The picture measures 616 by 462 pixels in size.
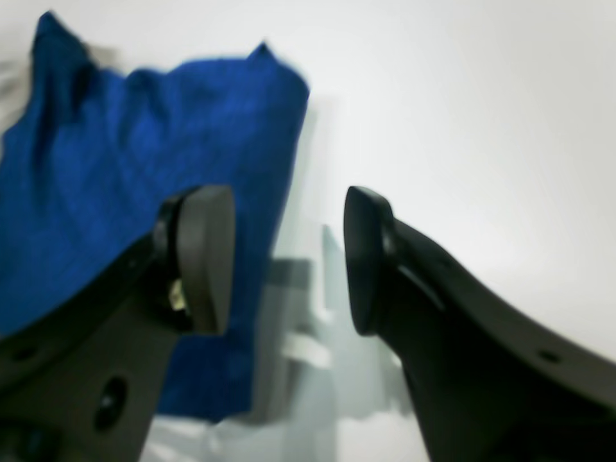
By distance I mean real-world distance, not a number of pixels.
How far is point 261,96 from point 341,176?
0.201 feet

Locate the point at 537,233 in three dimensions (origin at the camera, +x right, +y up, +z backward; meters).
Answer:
(0.115, -0.001, -0.177)

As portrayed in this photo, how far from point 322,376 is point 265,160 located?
0.12 m

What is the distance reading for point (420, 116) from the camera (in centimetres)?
19.5

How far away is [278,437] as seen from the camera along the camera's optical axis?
19.3 centimetres

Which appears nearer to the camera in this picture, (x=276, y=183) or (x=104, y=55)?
(x=276, y=183)

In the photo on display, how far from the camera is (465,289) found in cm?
7.0

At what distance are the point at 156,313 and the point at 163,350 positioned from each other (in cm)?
1.1

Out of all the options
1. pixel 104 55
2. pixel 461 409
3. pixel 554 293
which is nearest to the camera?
pixel 461 409

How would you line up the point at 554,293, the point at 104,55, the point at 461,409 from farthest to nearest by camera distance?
the point at 104,55 > the point at 554,293 > the point at 461,409

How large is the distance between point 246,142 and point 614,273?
18.8 cm

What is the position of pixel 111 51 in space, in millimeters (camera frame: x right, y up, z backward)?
(-138, 127, -246)

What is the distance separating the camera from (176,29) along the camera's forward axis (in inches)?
9.28

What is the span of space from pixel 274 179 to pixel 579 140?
15.4 centimetres

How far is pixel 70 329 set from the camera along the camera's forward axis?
0.06m

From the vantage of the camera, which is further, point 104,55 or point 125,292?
point 104,55

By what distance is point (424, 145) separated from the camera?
0.632 feet

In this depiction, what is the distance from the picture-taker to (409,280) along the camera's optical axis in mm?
78

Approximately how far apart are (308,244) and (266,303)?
0.04m

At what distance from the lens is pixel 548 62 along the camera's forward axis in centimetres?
18.2

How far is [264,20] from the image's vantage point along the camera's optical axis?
0.728 feet

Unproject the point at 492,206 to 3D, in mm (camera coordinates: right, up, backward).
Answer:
(95, 12, -182)
